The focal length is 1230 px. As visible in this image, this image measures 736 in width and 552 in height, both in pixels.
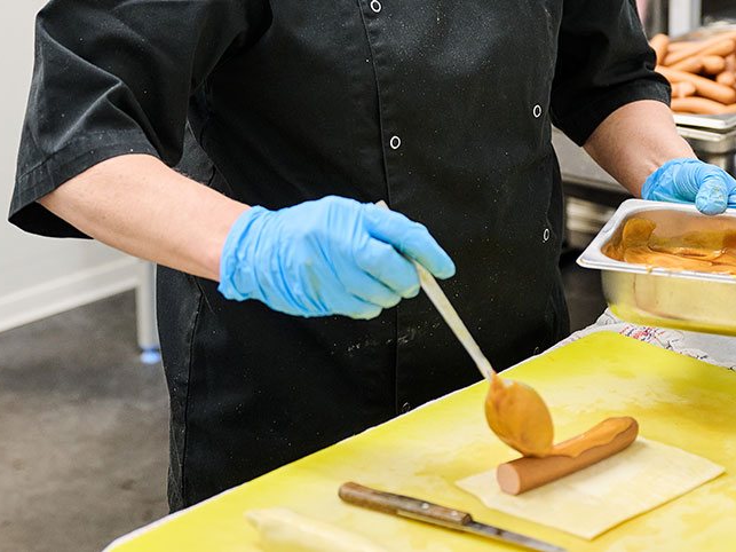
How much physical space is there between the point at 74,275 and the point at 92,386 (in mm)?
664

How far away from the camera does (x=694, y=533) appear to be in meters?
1.13

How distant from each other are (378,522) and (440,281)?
433 millimetres

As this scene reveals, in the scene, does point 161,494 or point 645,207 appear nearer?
point 645,207

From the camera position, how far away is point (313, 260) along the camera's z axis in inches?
45.7

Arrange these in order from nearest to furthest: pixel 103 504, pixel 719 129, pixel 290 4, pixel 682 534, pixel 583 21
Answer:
pixel 682 534
pixel 290 4
pixel 583 21
pixel 719 129
pixel 103 504

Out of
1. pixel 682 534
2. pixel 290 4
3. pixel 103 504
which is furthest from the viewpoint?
pixel 103 504

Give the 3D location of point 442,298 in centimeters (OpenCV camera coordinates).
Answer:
(7, 2, 121)

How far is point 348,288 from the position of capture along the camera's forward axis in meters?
1.17

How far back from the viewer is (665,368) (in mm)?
1477

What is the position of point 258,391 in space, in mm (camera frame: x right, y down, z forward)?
(-134, 141, 1513)

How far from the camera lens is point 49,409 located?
345 cm

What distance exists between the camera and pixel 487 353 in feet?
5.18

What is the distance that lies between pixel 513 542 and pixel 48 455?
232 cm

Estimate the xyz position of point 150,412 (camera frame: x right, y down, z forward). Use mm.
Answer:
(-603, 379, 3436)

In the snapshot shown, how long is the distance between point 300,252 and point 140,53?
0.31m

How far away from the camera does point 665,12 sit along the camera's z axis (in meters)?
3.04

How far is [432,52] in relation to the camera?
1422 millimetres

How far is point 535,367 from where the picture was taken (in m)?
1.47

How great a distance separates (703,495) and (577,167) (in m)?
1.31

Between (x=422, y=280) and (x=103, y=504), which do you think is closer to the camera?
(x=422, y=280)

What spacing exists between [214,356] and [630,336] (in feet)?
1.72
